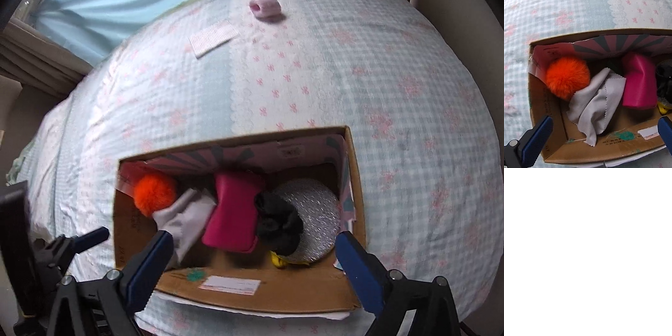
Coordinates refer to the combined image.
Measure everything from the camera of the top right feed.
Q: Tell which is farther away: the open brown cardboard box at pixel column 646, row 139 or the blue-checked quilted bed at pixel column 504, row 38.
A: the blue-checked quilted bed
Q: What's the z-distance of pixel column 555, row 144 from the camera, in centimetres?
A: 17.7 centimetres
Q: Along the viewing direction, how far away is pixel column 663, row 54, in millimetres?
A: 236 millimetres
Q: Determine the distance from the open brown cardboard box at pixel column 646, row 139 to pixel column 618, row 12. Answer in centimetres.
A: 28.3 centimetres
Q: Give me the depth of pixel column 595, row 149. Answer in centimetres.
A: 16.3 centimetres
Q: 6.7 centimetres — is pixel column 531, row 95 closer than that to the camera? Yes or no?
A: no
